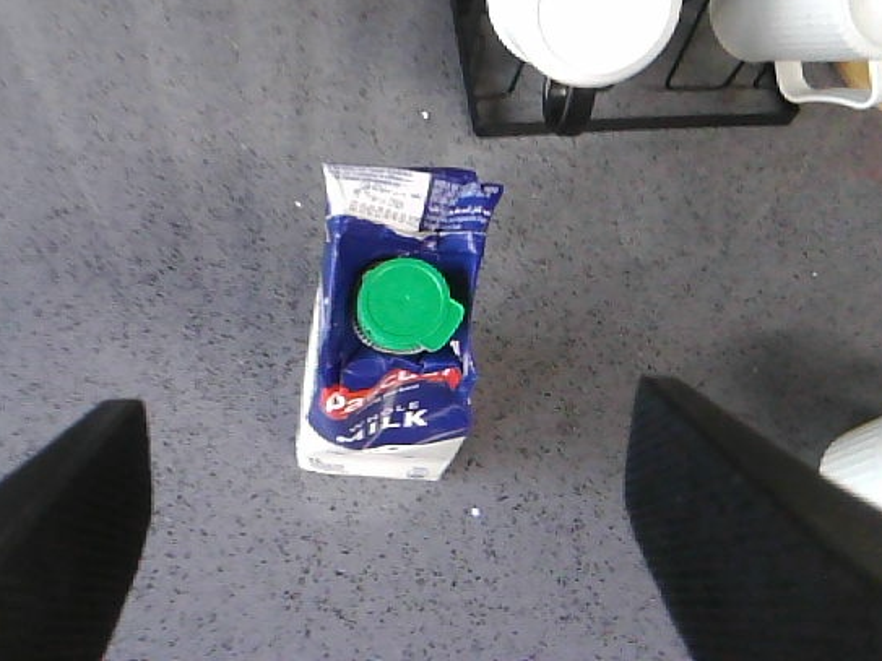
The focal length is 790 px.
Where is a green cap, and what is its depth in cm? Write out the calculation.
Location: (408, 312)
Edges: (356, 306), (462, 306)
Span in pixels = 462 - 356 = 106 px
Physical span ≈ 3.6 cm
Distance = focal length · physical span / span in pixels = 790 · 3.6 / 106 = 26.8 cm
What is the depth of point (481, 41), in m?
0.575
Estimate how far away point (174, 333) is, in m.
0.464
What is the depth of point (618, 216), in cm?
52.9
